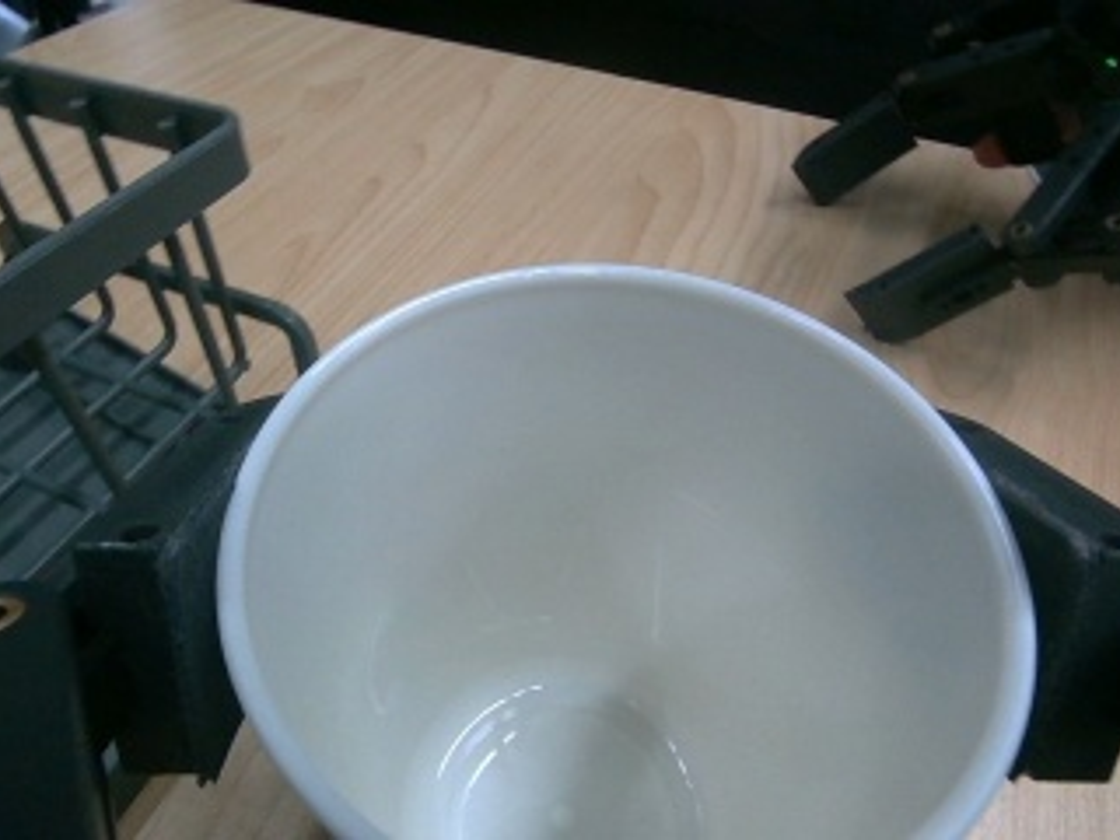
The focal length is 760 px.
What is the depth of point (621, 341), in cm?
9.3
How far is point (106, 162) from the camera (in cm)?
14.2
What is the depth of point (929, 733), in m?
0.070
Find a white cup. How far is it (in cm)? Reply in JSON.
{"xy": [631, 561], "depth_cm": 11.1}
